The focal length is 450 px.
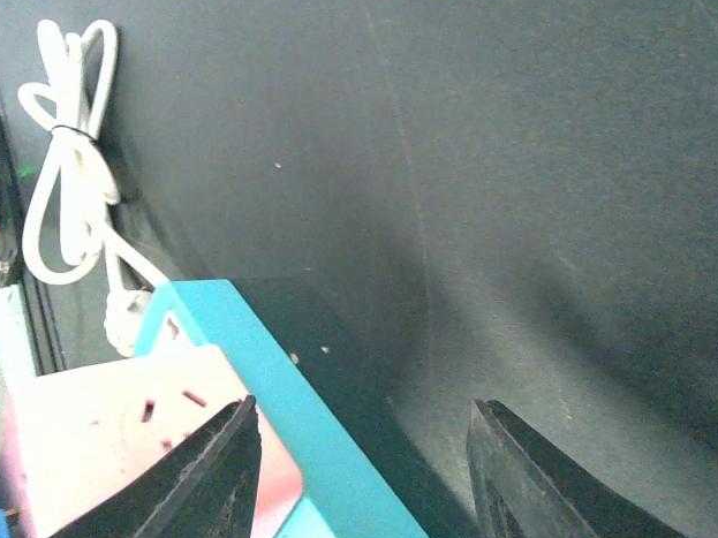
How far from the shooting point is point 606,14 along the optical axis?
11.1 cm

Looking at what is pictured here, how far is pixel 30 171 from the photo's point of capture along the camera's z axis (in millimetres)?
411

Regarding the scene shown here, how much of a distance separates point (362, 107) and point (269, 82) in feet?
0.186

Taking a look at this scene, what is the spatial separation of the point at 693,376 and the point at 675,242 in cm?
3.0

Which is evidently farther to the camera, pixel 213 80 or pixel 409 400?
pixel 213 80

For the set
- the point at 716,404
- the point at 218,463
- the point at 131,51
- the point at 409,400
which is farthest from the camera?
the point at 131,51

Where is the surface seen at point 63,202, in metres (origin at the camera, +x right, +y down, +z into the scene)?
(-0.180, -0.041, 0.269)

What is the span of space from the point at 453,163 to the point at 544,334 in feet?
0.185

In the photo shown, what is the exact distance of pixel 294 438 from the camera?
0.144m

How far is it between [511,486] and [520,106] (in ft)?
0.319

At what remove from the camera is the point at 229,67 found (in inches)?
8.29

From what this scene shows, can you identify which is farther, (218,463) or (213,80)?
(213,80)

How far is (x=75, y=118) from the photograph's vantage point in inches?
11.46

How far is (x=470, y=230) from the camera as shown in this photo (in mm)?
133

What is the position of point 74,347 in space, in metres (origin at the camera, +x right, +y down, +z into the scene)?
(-0.214, 0.059, 0.332)

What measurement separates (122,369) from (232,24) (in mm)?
165

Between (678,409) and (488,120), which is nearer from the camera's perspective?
(678,409)

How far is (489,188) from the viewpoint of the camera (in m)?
0.130

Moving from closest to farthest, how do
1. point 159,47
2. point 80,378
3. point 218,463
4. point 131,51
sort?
point 218,463 → point 80,378 → point 159,47 → point 131,51

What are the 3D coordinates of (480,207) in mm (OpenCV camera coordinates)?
(35, -18, 131)

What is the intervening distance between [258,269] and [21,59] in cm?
43.0

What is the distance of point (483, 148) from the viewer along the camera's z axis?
0.429 feet

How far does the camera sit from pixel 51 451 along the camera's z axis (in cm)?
10.6
